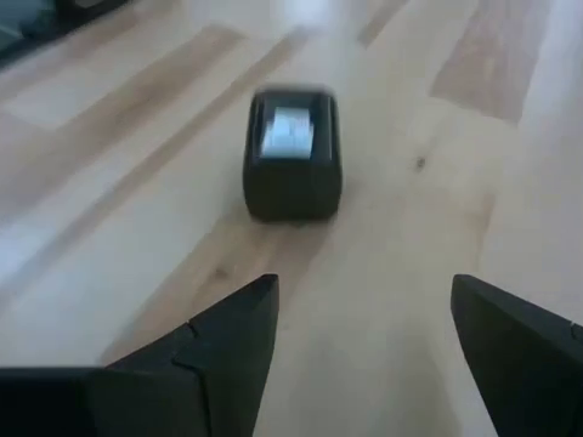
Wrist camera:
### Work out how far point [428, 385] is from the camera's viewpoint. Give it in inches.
Roughly 4.4 inches.

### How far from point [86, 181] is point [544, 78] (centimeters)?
Roughly 23.1 centimeters.

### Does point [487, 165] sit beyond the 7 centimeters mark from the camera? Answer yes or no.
Yes.

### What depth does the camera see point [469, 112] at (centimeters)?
Roughly 18.6 centimeters.

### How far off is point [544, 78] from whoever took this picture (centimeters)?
Roughly 20.6 centimeters.

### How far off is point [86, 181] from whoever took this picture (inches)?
Roughly 6.3 inches.

